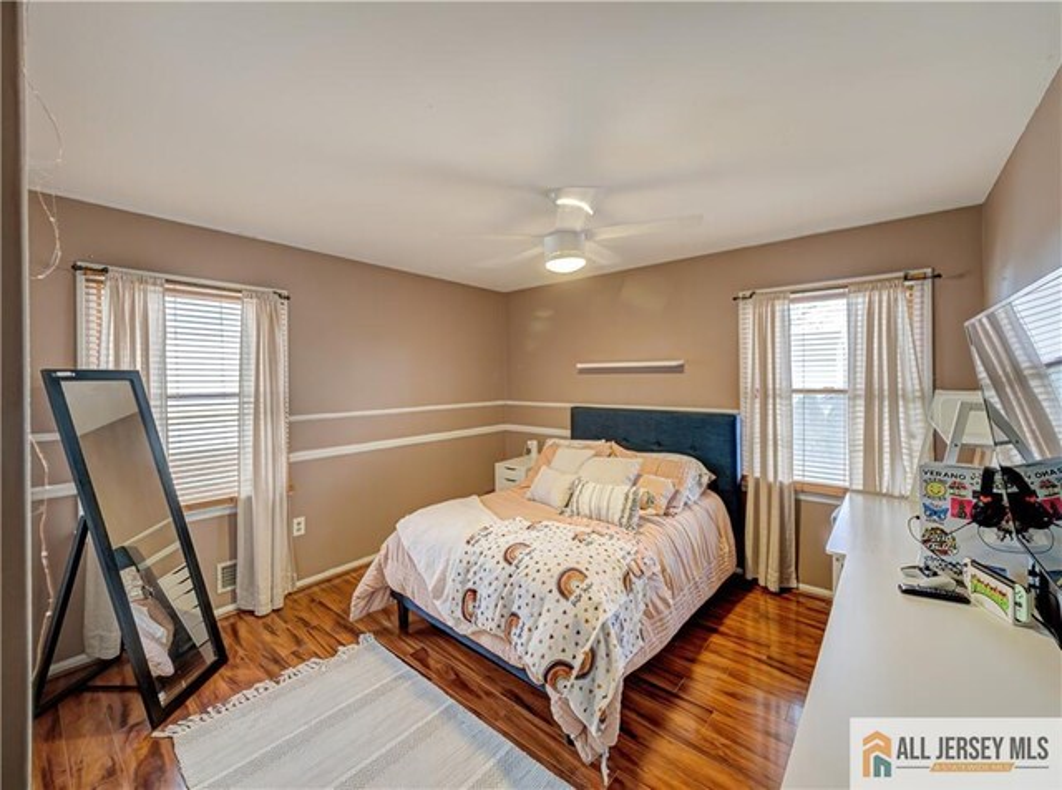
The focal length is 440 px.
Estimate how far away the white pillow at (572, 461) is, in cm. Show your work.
Opposite edges: (553, 455), (595, 455)
Real size ≈ 32.1 cm
Apparent size = 595 − 553 = 42 px
Distance from the camera = focal length × real size ÷ apparent size = 440 × 32.1 ÷ 42 = 336.3 cm
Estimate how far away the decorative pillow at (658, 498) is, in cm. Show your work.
Opposite edges: (655, 475), (655, 516)
Real size ≈ 26.0 cm
Apparent size = 516 − 475 = 41 px
Distance from the camera = focal length × real size ÷ apparent size = 440 × 26.0 ÷ 41 = 279.0 cm
